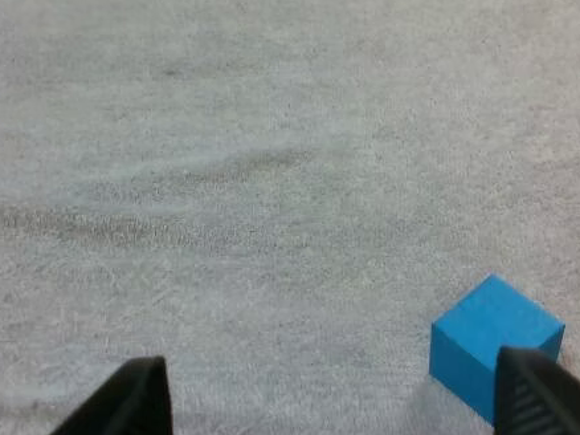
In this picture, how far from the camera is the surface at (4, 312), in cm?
About 42.2 cm.
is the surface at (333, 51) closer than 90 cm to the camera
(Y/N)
Y.
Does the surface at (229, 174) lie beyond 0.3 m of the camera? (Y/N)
Y.
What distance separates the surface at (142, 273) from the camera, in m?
About 0.433 m.
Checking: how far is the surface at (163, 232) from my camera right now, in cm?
About 45.2 cm.
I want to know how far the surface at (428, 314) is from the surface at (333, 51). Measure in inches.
About 8.9 in.
